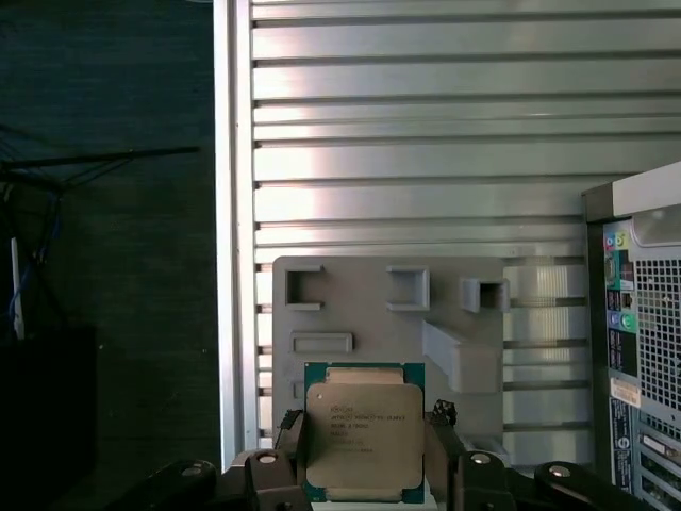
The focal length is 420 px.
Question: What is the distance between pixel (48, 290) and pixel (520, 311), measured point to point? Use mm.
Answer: 1281 mm

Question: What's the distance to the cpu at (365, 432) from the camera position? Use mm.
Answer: 153 mm

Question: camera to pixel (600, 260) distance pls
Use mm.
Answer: 384 mm

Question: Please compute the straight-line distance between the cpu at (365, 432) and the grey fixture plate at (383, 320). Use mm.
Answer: 247 mm

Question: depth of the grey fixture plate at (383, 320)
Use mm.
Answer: 398 mm

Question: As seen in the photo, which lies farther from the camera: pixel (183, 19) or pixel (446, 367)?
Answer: pixel (183, 19)

